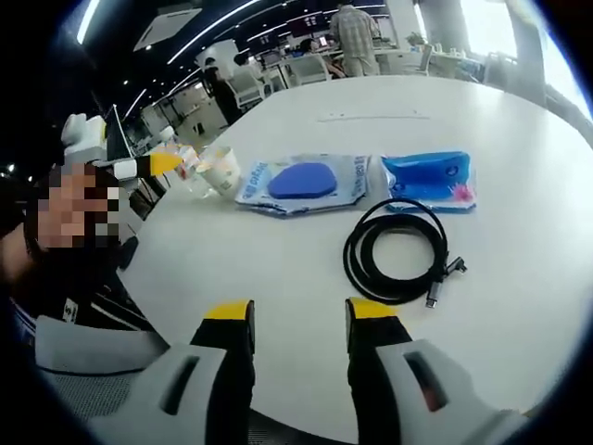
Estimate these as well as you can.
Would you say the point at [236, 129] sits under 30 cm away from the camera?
no

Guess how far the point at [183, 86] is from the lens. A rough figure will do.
345 cm

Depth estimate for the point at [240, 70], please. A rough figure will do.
213 cm

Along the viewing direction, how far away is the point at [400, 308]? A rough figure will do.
15 cm

